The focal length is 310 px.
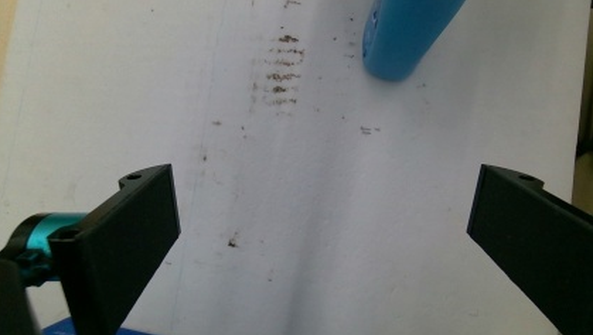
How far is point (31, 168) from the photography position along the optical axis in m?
0.28

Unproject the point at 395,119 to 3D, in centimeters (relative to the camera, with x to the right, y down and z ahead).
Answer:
(8.1, -3.9, 25.1)

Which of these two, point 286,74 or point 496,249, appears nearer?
point 496,249

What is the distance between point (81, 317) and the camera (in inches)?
2.36

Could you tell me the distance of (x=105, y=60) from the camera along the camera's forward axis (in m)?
0.28

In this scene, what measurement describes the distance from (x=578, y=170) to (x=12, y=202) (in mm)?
489

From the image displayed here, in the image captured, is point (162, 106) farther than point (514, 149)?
Yes

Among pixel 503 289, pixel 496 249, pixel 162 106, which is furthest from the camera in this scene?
pixel 162 106

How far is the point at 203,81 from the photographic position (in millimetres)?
268

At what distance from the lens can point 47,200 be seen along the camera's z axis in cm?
27.3

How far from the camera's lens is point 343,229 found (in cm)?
24.8

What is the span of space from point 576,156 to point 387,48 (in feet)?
0.62

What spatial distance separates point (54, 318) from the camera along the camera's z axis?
0.26 m

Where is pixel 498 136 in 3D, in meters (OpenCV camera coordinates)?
(0.161, -0.025, 0.243)

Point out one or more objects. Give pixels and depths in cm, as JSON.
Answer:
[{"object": "bottle", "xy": [406, 34], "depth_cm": 17.9}]

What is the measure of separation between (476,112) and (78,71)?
349mm

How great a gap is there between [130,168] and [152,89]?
2.86 inches

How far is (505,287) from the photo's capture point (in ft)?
0.77
